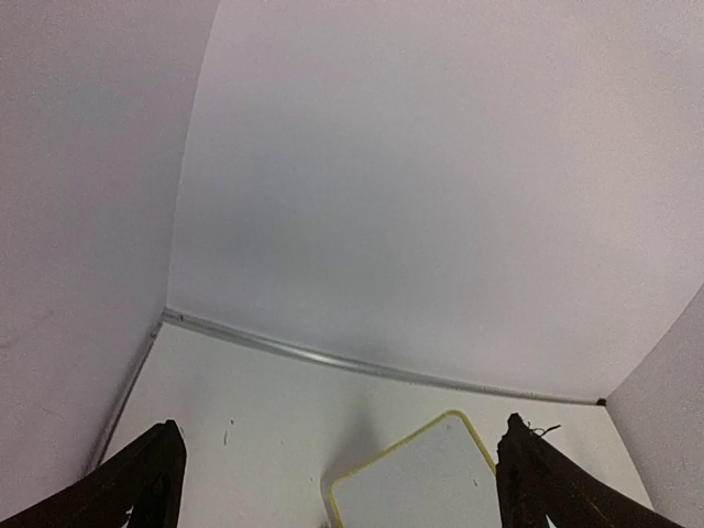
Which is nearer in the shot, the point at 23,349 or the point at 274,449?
the point at 23,349

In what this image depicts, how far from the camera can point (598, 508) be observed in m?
0.05

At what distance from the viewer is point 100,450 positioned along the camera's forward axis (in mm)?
367

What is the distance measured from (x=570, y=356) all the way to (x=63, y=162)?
95.6cm

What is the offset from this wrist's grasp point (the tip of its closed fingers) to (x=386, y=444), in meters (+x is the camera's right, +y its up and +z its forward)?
(0.068, -0.241, 0.439)

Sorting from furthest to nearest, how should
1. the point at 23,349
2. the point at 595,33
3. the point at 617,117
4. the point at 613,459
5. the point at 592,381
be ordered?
the point at 592,381, the point at 613,459, the point at 617,117, the point at 595,33, the point at 23,349

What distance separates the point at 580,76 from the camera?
432mm

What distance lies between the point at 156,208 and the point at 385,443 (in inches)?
18.93

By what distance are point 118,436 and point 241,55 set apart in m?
0.52

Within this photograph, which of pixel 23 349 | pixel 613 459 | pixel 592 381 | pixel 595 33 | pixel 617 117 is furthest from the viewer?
pixel 592 381

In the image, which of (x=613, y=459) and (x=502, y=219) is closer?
(x=502, y=219)

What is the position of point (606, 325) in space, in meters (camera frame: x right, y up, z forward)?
(0.598, -0.153, 0.695)

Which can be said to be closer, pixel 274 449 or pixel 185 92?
pixel 185 92

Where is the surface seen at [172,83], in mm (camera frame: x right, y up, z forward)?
(-195, 200, 367)

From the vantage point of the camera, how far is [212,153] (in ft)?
1.61

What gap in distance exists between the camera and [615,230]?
570 mm

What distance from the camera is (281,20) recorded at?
406 millimetres

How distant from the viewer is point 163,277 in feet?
1.82

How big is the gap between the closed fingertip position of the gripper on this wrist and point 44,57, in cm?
28.0

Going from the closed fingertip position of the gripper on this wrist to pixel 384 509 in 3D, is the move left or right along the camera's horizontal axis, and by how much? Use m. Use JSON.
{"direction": "right", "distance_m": 0.047}

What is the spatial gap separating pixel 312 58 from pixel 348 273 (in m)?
0.33

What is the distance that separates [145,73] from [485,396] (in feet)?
2.54

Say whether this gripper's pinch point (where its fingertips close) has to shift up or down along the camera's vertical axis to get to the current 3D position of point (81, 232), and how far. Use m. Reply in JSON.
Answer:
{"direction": "up", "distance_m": 0.075}

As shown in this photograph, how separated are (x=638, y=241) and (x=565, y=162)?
0.28 metres

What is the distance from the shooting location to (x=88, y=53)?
21.1cm

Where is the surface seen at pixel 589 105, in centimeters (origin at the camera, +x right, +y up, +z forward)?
(37.5, 23.2, 45.4)

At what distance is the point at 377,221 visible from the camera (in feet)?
1.81
